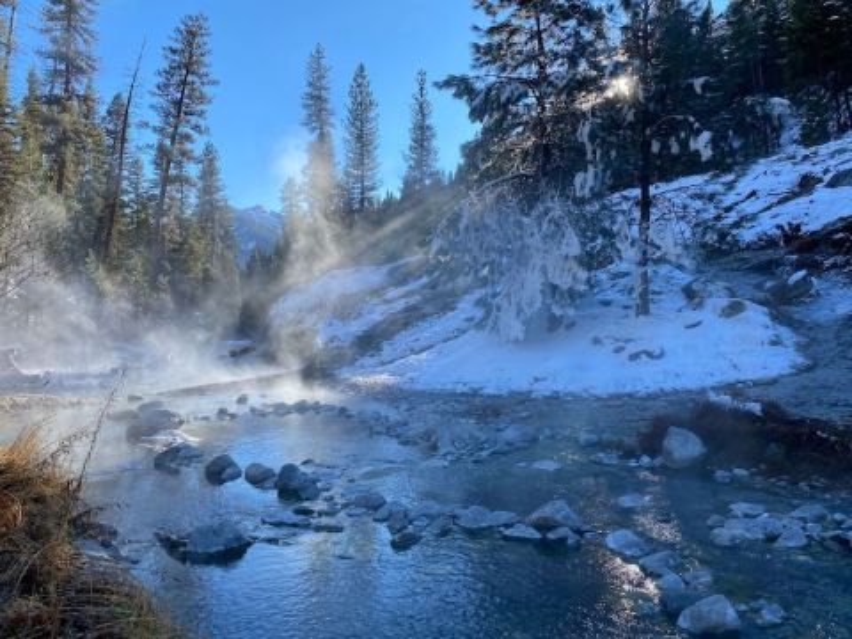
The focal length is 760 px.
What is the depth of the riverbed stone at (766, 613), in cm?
732.8
